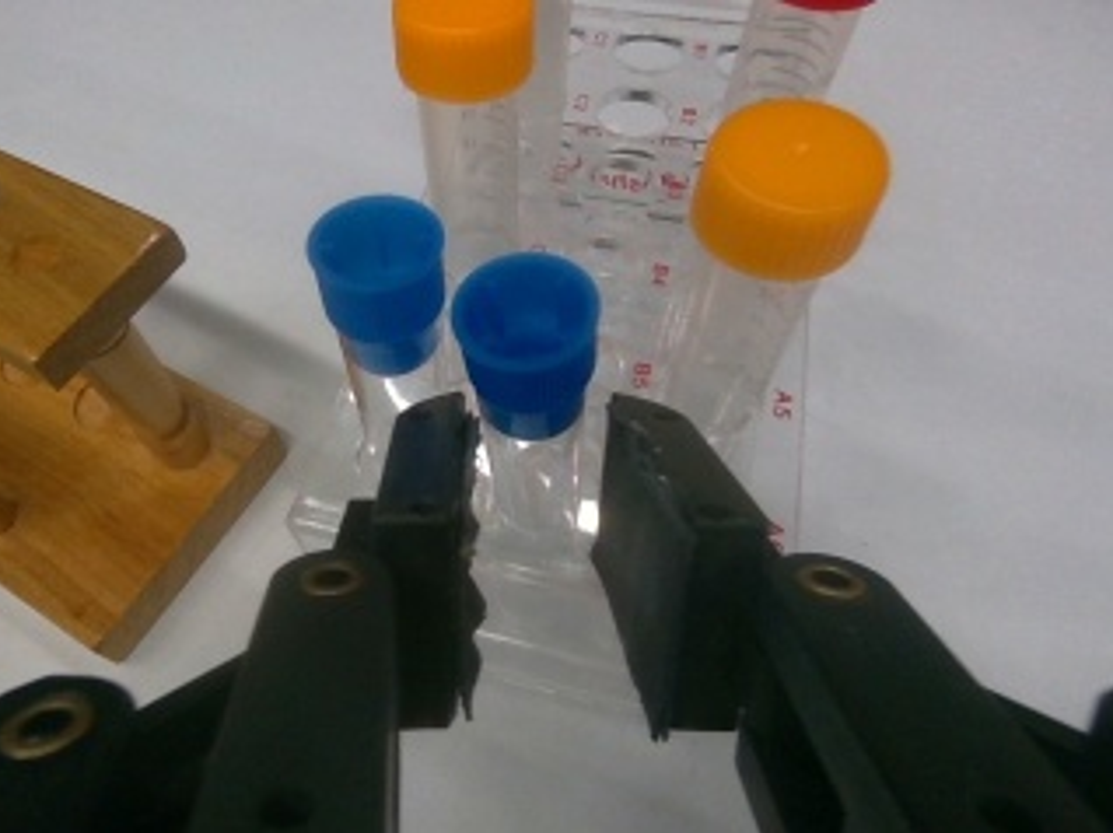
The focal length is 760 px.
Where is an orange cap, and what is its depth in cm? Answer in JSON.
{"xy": [792, 176], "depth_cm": 8.6}
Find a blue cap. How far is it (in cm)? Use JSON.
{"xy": [526, 306], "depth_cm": 7.1}
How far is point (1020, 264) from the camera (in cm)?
23.1
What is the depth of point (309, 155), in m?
0.275
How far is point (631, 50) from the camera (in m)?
0.183
